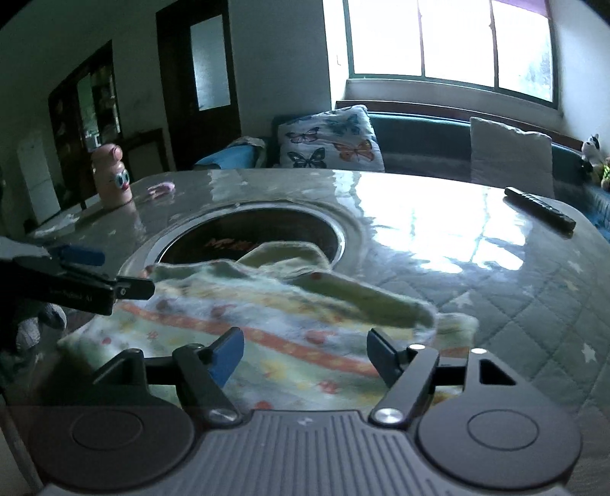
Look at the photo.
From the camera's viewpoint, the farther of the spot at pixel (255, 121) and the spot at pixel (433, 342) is the spot at pixel (255, 121).
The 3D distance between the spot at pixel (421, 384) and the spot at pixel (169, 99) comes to 309.1 centimetres.
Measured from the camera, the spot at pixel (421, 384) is 6.8 centimetres away.
